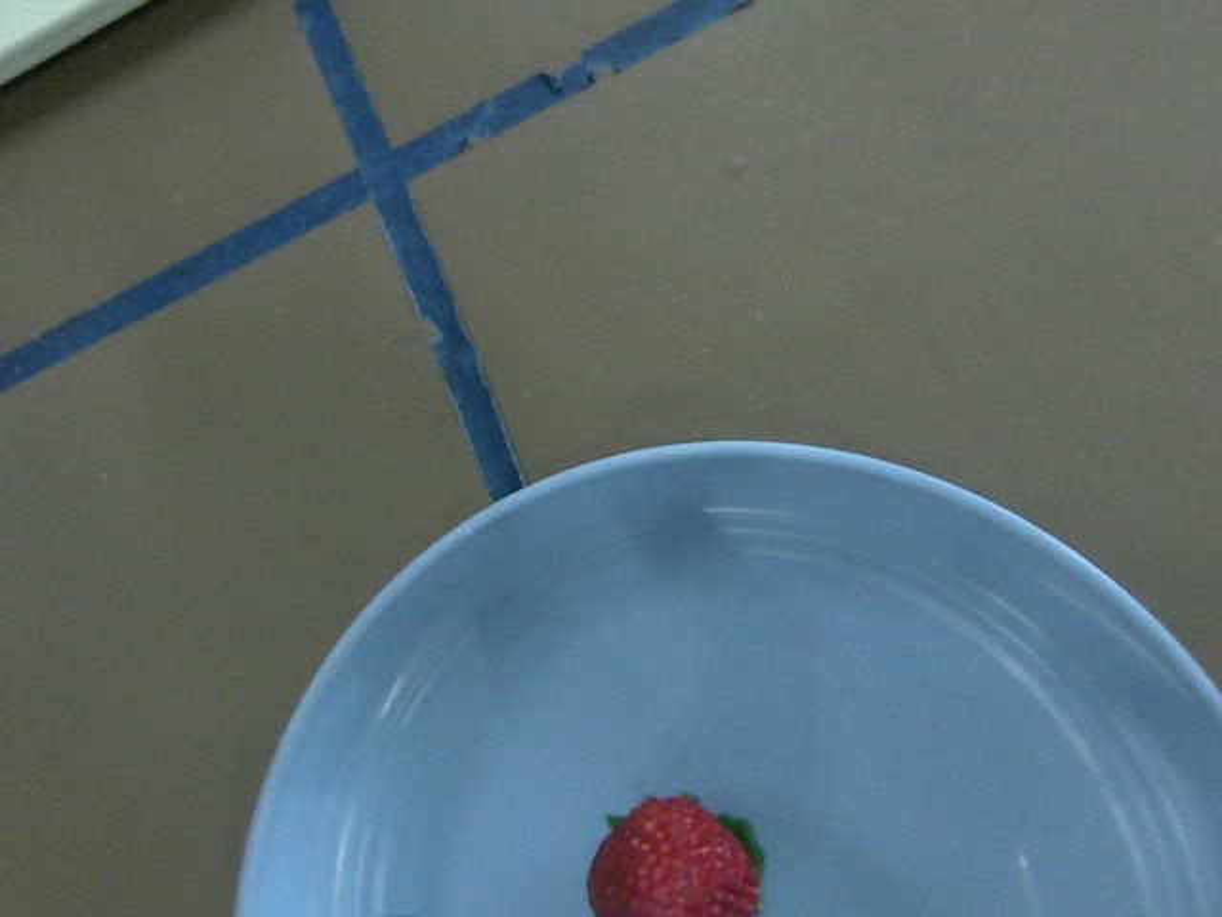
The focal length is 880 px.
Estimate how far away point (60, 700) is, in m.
0.23
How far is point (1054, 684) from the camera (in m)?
0.18
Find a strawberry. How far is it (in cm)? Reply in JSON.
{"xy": [673, 860], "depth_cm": 18.3}
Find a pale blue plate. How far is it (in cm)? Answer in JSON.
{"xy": [821, 640], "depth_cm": 19.3}
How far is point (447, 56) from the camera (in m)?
0.24
